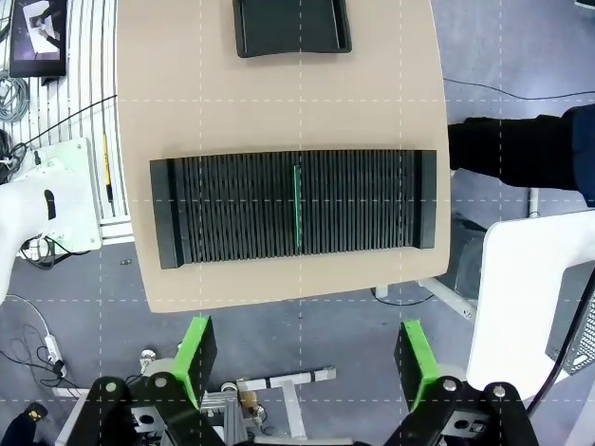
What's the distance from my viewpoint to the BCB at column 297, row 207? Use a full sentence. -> The range from the camera to the BCB at column 297, row 207 is 564 millimetres.
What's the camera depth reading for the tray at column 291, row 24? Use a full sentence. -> The tray at column 291, row 24 lies at roughly 523 millimetres from the camera.
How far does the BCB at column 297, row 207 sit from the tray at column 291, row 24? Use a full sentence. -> From the tray at column 291, row 24 to the BCB at column 297, row 207 it is 324 millimetres.
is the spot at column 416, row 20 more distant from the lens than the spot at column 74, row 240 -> no
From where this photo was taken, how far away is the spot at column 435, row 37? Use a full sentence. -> The spot at column 435, row 37 sits 561 millimetres from the camera.
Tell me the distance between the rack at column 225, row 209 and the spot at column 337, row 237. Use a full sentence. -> The Euclidean distance from the rack at column 225, row 209 to the spot at column 337, row 237 measures 197 millimetres.
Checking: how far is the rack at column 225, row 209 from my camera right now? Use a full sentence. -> From the lens, the rack at column 225, row 209 is about 549 millimetres away.
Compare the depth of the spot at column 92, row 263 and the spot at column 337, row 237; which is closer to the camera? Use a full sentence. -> From the camera's viewpoint, the closer of the spot at column 92, row 263 and the spot at column 337, row 237 is the spot at column 337, row 237.
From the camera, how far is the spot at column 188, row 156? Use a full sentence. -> The spot at column 188, row 156 lies at roughly 545 millimetres from the camera.
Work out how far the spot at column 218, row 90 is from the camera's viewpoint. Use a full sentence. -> Relative to the camera, the spot at column 218, row 90 sits at a depth of 532 millimetres.
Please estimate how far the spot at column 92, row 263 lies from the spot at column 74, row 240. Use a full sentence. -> distance from the spot at column 92, row 263 to the spot at column 74, row 240 is roughly 911 millimetres
